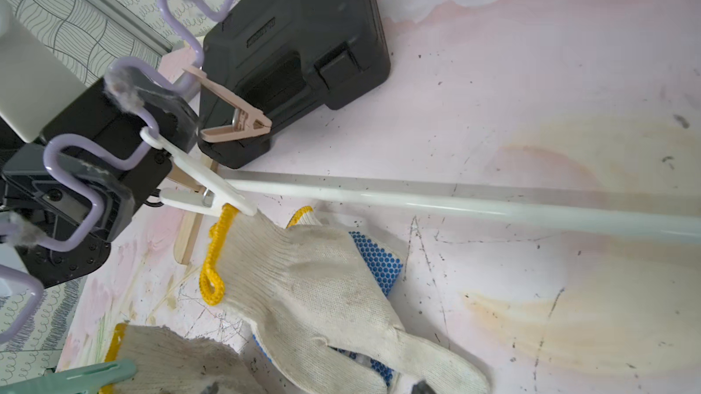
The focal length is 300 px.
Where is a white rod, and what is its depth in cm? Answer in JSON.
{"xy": [636, 229], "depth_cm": 16.6}
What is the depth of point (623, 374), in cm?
15.7
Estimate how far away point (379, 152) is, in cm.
27.7
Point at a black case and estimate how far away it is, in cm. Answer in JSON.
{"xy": [296, 49], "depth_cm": 28.4}
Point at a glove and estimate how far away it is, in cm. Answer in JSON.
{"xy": [336, 302], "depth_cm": 20.5}
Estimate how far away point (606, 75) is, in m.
0.191
